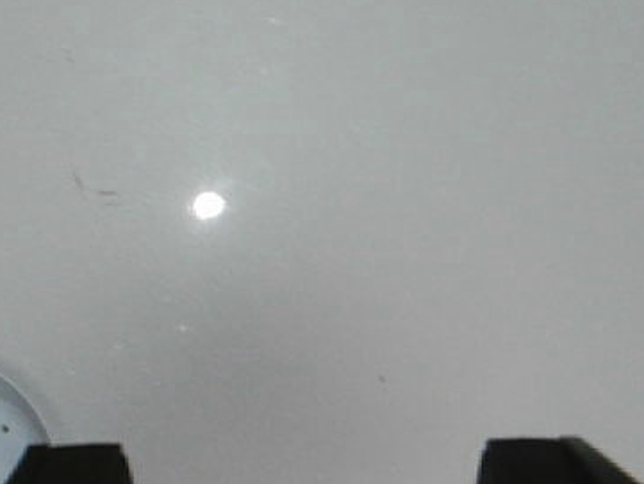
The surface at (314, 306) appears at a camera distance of 19.4in.
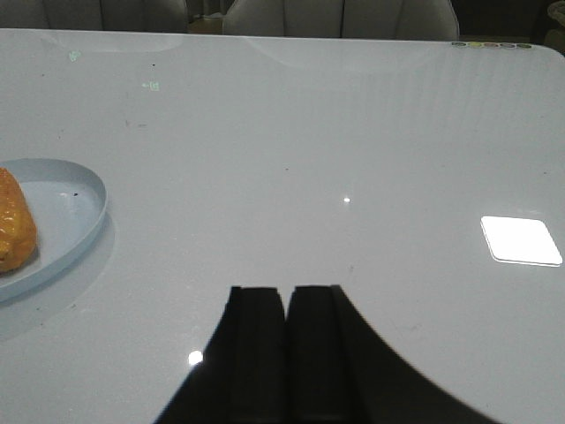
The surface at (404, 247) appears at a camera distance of 13.9in.
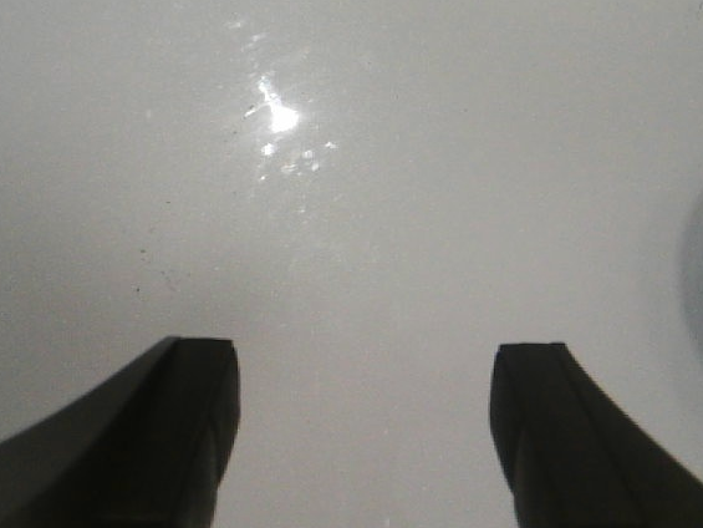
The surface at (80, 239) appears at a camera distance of 12.9in.
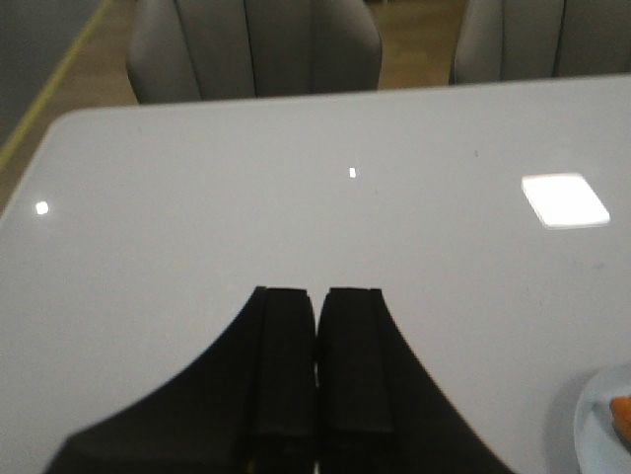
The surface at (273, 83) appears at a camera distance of 41.2in.
